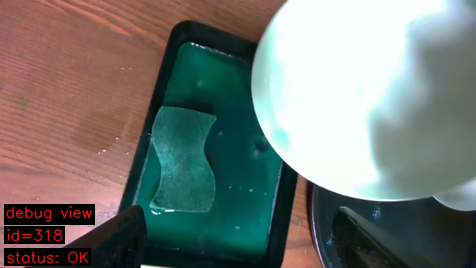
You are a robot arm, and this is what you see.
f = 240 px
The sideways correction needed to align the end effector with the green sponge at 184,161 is 0.066 metres left.
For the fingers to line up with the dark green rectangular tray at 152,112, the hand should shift 0.104 metres left.
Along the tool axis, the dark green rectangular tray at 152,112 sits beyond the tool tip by 0.201 metres.
